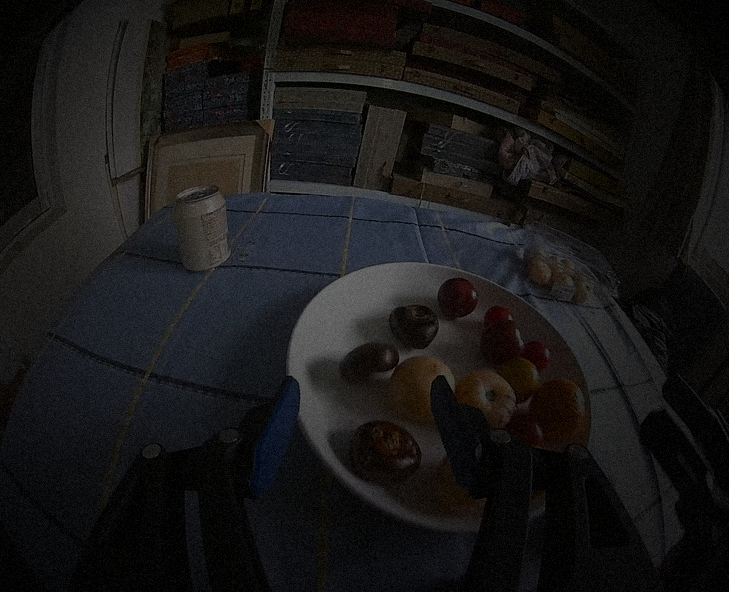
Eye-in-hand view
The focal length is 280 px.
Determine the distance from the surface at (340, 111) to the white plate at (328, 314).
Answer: 110.8 cm
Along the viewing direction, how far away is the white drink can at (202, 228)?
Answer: 25.1 cm
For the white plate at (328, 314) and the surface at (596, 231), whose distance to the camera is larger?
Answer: the surface at (596, 231)
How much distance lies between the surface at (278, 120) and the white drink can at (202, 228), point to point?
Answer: 103.1 cm
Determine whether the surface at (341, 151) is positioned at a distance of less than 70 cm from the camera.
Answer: no
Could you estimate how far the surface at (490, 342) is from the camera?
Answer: 22.1 cm
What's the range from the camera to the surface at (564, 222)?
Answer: 110.7 cm
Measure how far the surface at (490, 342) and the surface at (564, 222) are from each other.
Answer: 134.8 cm
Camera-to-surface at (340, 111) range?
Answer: 95.3 cm
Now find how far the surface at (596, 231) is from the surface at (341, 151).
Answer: 139.7 cm
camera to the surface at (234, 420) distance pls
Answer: 17.0 cm
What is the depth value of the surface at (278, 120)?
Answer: 95.7 cm
